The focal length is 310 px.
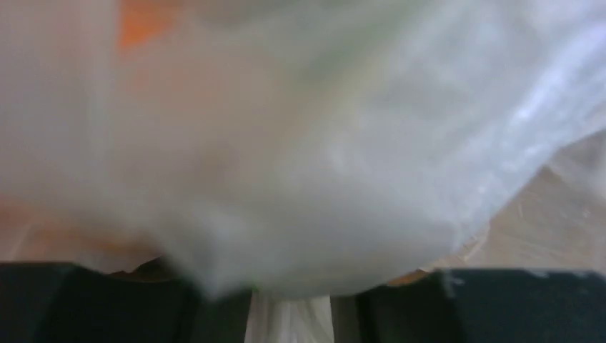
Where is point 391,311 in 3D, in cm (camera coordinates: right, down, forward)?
(1.4, 2.1, 4.6)

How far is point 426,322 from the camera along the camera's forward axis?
0.114ft

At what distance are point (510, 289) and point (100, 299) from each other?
0.159 ft

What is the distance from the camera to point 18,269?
3.3 centimetres

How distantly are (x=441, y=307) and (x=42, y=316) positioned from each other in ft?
0.134

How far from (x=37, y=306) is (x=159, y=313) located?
0.021m

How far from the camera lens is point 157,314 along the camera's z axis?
0.164 feet

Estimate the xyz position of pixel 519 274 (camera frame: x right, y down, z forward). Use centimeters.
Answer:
(2.3, 1.1, 3.3)

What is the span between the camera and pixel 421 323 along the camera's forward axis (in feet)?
0.119

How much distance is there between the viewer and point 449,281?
0.032 m

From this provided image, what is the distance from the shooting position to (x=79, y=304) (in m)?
0.036

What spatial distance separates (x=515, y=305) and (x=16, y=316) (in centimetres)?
4.9

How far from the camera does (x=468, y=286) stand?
0.104 ft

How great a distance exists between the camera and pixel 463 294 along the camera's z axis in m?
0.031

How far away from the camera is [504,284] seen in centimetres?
3.2

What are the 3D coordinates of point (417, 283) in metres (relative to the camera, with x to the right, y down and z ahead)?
(0.015, 0.013, 0.038)
